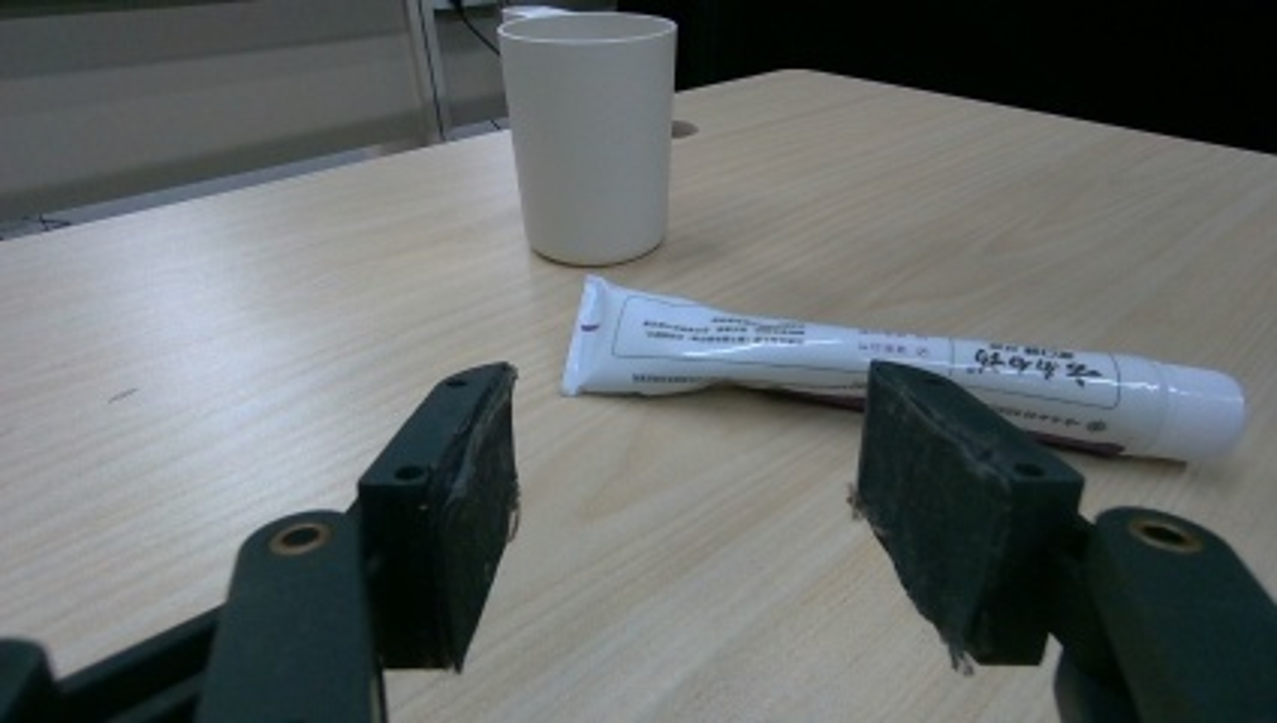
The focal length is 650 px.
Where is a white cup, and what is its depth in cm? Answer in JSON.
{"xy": [588, 61], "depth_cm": 24.6}
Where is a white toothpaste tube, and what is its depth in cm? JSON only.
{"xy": [1100, 402], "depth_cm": 18.2}
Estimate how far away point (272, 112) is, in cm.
135.5
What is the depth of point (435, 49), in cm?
148.0
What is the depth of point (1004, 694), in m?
0.14
